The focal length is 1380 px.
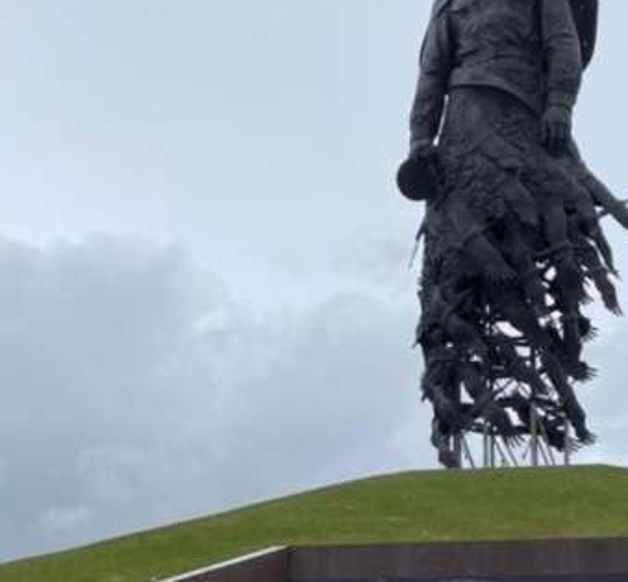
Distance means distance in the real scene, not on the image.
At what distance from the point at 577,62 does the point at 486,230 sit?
4273mm

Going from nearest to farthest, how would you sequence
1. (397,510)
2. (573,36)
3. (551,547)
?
1. (551,547)
2. (397,510)
3. (573,36)

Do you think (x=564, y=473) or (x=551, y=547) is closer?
(x=551, y=547)

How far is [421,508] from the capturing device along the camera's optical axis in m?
23.5

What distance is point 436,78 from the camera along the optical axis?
32.0m

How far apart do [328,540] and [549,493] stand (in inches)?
182

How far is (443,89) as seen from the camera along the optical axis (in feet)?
105

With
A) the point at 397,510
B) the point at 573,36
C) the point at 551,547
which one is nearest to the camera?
the point at 551,547

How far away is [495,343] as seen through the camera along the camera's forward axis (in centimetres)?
3161

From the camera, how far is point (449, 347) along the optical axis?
31599mm

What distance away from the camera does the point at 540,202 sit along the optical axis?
31.0 m

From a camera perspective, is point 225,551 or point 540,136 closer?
point 225,551

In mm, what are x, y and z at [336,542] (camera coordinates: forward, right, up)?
(21208, 341, -3882)

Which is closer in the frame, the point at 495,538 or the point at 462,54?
the point at 495,538

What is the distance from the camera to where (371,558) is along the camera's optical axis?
66.7ft

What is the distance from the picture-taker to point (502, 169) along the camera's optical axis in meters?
30.7

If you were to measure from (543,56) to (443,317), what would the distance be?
250 inches

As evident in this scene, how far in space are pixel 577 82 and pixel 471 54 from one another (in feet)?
8.14

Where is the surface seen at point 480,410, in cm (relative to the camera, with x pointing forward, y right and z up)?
(3111, 379, -271)

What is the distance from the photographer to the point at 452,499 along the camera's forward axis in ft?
78.8

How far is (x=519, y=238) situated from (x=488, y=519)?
33.4 ft

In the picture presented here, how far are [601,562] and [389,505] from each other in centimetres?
505

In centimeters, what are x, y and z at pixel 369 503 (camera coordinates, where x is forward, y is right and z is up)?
(2438, 99, -377)
